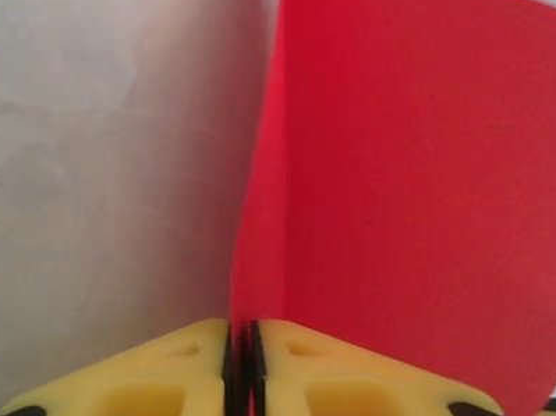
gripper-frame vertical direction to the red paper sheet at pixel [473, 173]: Up.
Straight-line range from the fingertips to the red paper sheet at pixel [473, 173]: 1.9 inches.
